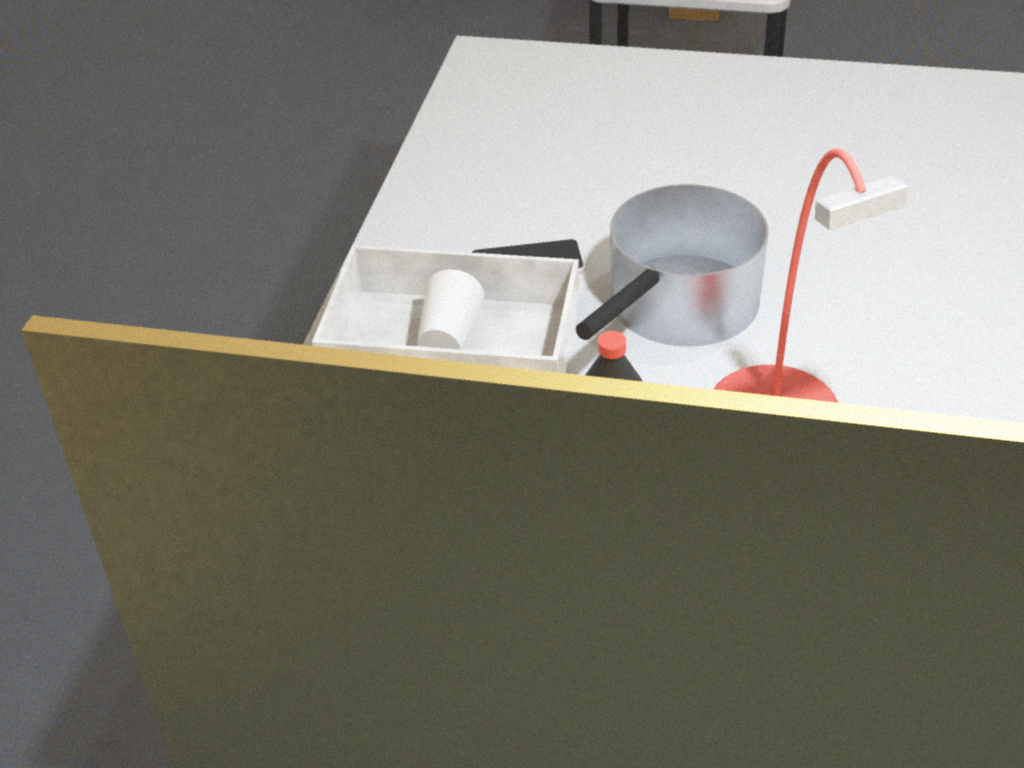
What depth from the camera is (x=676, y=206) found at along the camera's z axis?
1.91 metres

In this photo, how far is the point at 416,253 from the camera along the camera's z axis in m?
1.87

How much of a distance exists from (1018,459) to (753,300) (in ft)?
2.58

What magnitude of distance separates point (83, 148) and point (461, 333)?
6.807ft

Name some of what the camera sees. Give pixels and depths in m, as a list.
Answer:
- pot (684, 246): 1.947 m

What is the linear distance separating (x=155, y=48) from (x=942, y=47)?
2097mm

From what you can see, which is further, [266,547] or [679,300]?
[679,300]

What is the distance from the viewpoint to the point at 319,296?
3035 mm

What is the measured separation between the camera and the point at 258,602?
53.84 inches

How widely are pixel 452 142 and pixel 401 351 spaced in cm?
58.6

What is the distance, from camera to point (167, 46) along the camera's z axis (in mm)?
3898

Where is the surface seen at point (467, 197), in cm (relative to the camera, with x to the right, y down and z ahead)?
(-6.5, -27.2, 208.9)

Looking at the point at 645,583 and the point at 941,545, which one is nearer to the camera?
the point at 941,545

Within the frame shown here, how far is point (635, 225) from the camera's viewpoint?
189.8 cm

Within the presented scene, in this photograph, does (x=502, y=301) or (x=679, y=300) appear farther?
(x=502, y=301)

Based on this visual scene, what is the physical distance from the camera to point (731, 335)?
5.981 ft

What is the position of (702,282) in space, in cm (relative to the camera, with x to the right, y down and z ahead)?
(23.2, -12.4, 174.6)

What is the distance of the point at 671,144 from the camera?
7.131ft
